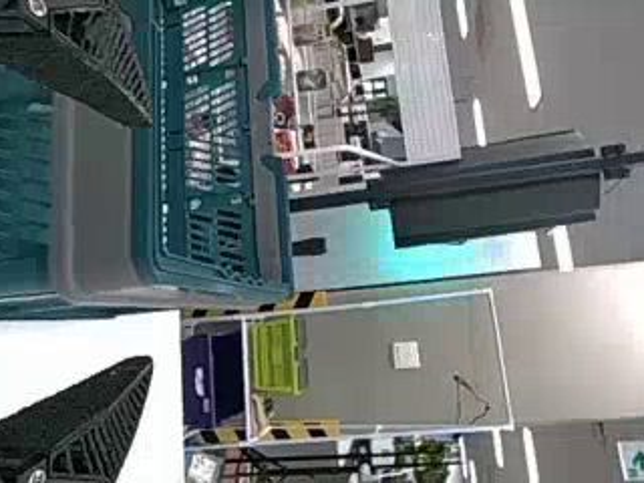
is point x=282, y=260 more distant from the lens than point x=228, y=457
No
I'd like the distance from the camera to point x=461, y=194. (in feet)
4.9 feet
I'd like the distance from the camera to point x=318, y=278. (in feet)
7.6 feet
